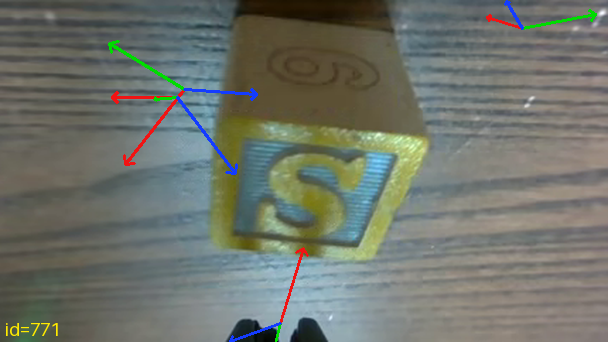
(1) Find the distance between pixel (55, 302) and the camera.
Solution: ~153 millimetres
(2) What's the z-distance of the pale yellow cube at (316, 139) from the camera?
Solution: ~66 millimetres
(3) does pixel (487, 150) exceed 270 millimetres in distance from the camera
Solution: no
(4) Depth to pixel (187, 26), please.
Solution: ~84 millimetres
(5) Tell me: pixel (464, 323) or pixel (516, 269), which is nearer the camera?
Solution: pixel (516, 269)
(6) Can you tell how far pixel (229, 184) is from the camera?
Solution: ~71 millimetres
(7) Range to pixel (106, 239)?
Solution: ~128 millimetres
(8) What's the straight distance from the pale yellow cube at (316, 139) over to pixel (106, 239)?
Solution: ~89 millimetres
